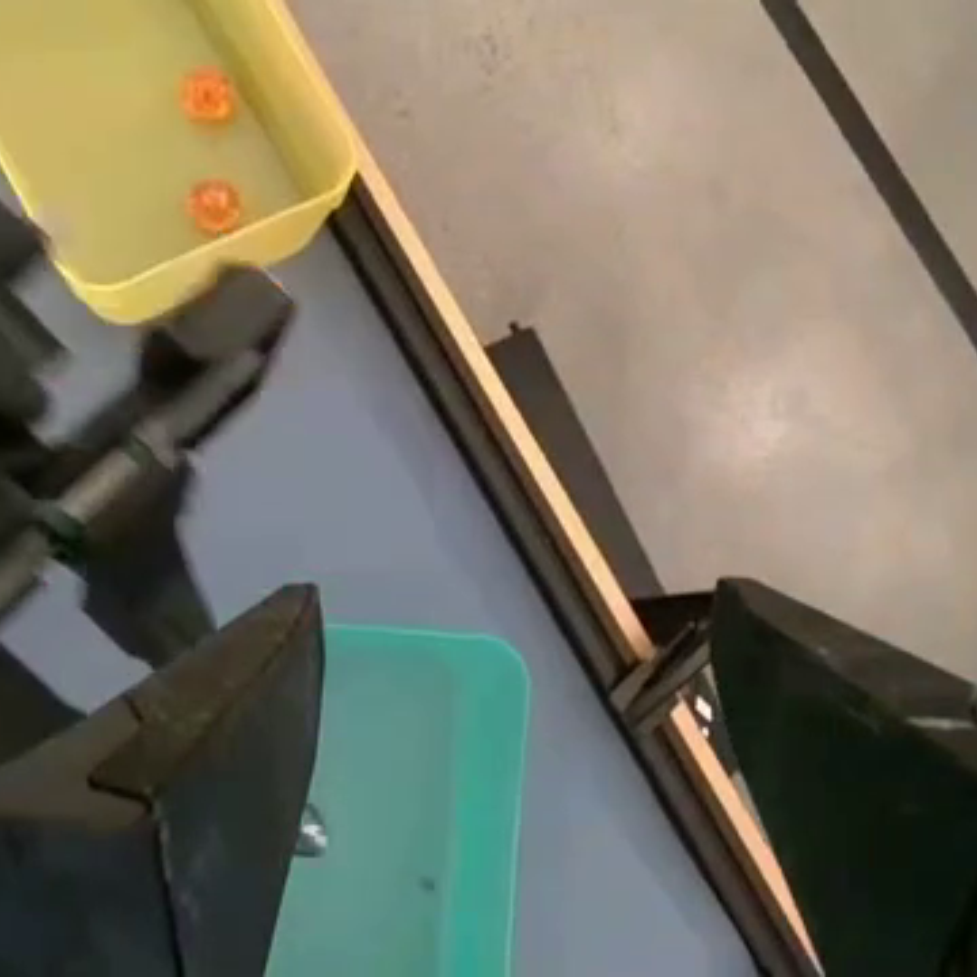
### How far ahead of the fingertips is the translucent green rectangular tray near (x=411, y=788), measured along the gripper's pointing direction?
Roughly 21.9 cm

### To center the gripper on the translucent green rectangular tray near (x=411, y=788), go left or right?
Left

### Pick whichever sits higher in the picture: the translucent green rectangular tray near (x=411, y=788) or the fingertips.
The fingertips

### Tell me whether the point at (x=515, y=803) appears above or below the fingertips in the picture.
Below

